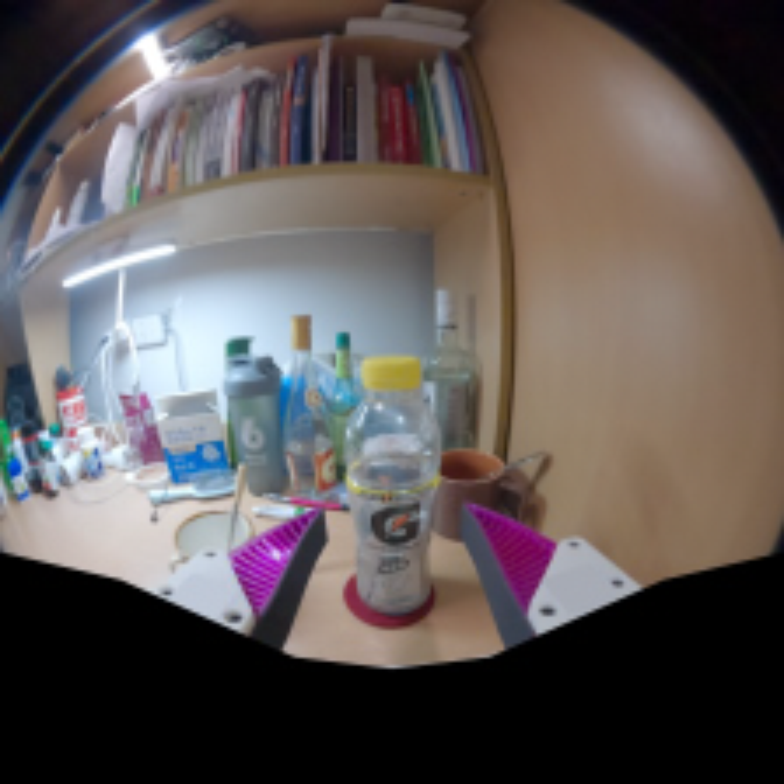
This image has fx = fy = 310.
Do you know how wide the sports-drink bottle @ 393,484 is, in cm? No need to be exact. Just about 6 cm.
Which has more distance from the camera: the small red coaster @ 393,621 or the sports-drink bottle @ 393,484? The small red coaster, it's more distant.
